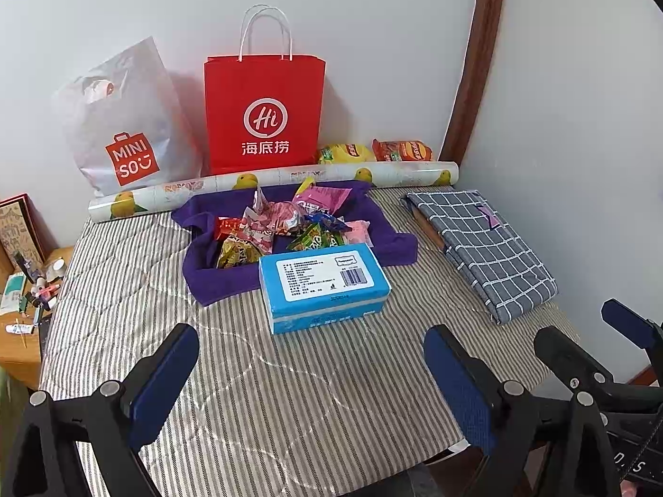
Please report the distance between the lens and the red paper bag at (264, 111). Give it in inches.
About 19.9 in.

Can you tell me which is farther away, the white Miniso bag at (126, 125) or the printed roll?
The printed roll.

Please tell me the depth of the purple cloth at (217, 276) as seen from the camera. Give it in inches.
About 14.8 in.

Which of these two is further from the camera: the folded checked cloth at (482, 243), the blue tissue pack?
The folded checked cloth.

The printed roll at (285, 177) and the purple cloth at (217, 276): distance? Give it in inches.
About 10.4 in.

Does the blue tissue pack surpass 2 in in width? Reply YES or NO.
YES.

